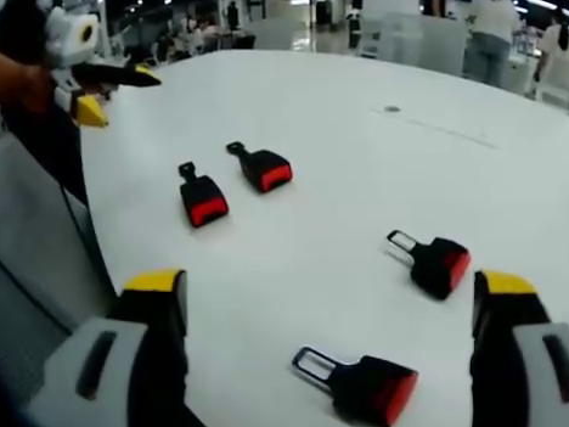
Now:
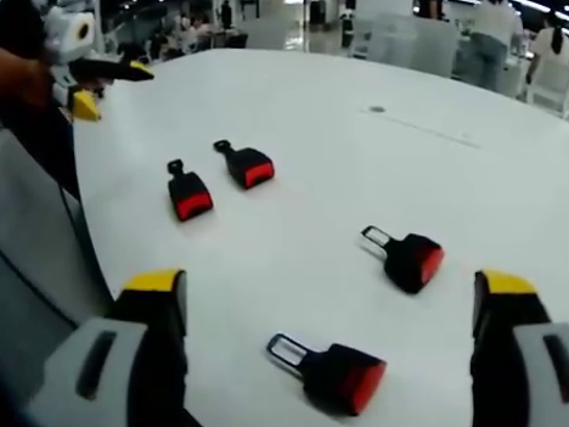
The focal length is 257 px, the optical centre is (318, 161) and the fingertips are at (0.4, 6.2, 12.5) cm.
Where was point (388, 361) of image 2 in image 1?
[419, 371]
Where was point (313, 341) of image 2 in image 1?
[339, 352]
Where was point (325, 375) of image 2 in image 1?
[357, 389]
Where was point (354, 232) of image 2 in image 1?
[378, 237]
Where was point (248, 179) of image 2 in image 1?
[265, 182]
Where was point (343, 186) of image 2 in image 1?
[362, 189]
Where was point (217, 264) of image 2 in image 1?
[233, 271]
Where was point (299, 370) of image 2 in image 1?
[328, 384]
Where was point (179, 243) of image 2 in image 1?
[193, 251]
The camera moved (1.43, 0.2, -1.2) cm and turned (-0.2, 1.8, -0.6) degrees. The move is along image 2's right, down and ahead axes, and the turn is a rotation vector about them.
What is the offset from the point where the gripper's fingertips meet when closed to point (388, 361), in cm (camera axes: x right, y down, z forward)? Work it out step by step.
Same point in image 1: (419, 371)
Lens distortion: too large to triangulate
Depth ≈ 15.4 cm
Right of the camera ≈ 5.6 cm
Down from the camera ≈ 16.1 cm
Offset = (right, down, depth) − fingertips = (5.6, 16.1, 15.4) − (0.4, 6.2, 12.5) = (5.2, 9.9, 2.9) cm
Between the fingers? no
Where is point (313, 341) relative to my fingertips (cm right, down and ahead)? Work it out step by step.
Same point in image 1: (339, 352)
Lens distortion: too large to triangulate
Depth ≈ 17.3 cm
Right of the camera ≈ -0.5 cm
Down from the camera ≈ 14.7 cm
Offset = (right, down, depth) − fingertips = (-0.5, 14.7, 17.3) − (0.4, 6.2, 12.5) = (-0.9, 8.5, 4.8) cm
Between the fingers? no
